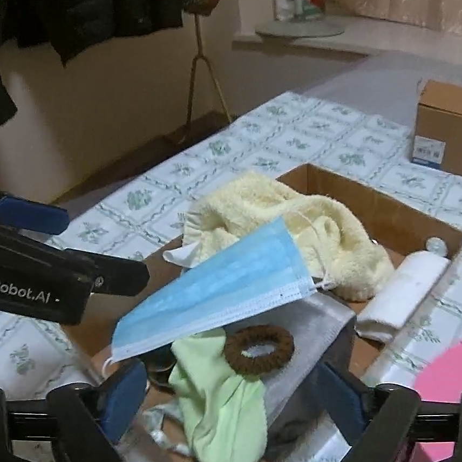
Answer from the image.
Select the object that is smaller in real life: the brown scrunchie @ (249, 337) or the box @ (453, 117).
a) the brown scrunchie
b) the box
a

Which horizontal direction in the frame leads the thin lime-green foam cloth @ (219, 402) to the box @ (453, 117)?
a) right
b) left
a

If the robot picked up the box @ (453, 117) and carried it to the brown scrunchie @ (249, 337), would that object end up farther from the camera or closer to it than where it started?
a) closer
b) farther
a

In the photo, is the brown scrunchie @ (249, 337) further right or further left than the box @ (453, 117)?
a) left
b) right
a

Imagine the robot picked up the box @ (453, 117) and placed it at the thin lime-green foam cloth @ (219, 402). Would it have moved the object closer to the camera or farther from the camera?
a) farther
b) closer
b

